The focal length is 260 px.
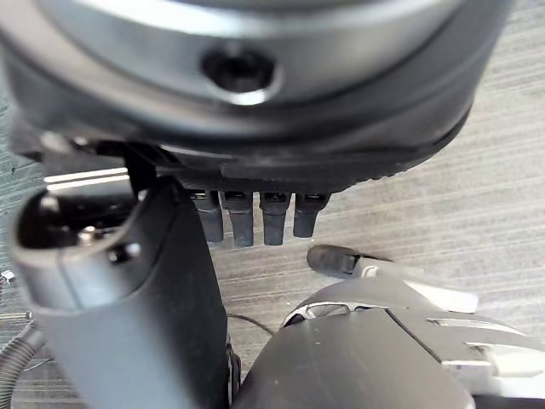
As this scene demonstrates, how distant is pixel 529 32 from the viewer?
519mm

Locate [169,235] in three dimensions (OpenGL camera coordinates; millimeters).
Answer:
(-25, -5, -61)

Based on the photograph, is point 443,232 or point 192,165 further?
point 443,232

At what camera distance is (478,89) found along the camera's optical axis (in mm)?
535

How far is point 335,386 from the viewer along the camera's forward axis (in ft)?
0.240

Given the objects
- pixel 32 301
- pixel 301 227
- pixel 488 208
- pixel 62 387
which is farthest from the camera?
pixel 62 387

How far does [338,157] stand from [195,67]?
0.124 ft

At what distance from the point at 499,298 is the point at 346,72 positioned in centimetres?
66.2

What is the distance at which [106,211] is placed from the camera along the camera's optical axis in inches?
2.37

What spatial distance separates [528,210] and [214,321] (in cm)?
67.9

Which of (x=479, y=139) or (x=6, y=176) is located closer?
(x=479, y=139)

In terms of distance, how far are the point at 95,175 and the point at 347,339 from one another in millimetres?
94

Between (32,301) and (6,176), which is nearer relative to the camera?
(32,301)

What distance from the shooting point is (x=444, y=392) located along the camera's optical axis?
6.8cm

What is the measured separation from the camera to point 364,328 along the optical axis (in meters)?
0.099

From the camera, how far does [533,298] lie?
0.494 m

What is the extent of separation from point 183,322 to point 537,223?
698 mm

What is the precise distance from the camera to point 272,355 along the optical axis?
0.097 metres

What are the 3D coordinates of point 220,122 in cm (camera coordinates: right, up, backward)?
(-1.1, 1.9, -5.3)

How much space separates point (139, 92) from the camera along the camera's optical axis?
4.8 cm

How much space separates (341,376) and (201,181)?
75 mm

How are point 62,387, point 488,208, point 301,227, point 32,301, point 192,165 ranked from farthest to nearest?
point 62,387, point 488,208, point 301,227, point 192,165, point 32,301

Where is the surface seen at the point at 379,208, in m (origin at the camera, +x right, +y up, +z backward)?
(0.234, 0.011, -0.559)
